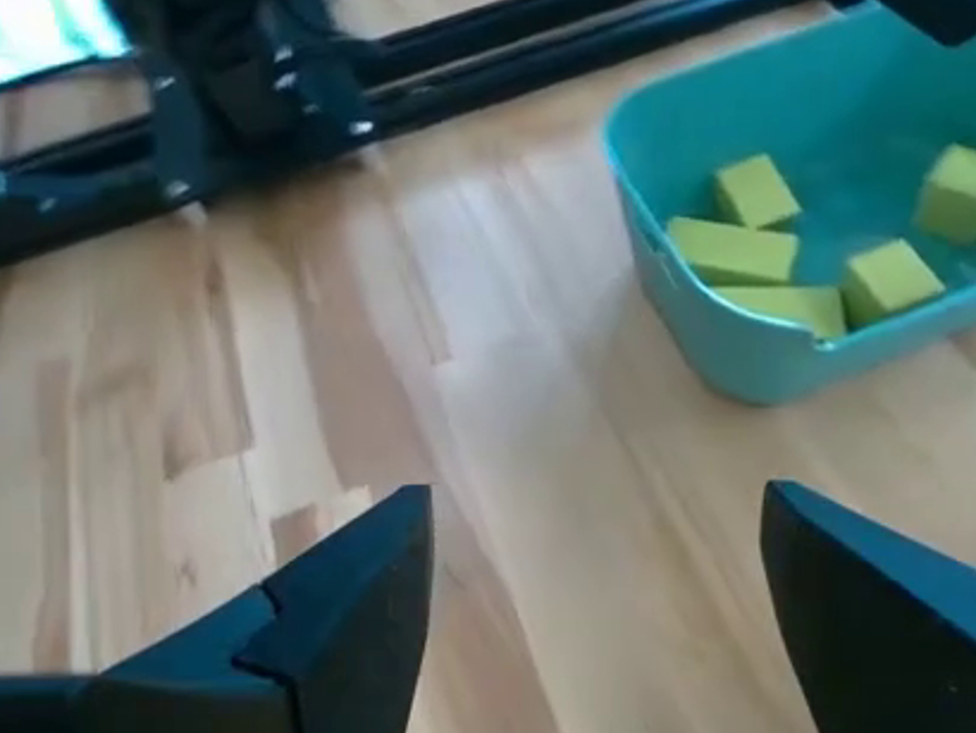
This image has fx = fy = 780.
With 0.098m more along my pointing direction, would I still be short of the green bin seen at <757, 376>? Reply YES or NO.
YES.
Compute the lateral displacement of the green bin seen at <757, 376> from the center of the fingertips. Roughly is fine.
Best guess: 0.08m to the right.
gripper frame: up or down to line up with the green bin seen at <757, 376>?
The gripper should go down.
